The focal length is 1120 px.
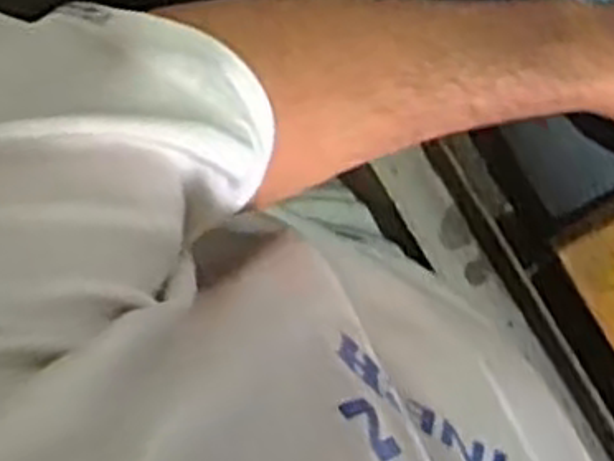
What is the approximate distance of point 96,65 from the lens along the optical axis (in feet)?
1.193

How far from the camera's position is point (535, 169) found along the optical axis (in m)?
0.591

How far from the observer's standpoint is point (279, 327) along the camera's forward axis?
345 mm

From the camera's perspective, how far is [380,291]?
49.9 cm

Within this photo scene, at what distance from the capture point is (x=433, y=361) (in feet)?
1.517

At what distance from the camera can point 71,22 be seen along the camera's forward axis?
0.383 meters

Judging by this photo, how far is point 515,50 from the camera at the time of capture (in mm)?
472

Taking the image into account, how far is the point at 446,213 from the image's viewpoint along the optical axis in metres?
0.596

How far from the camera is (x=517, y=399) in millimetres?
470
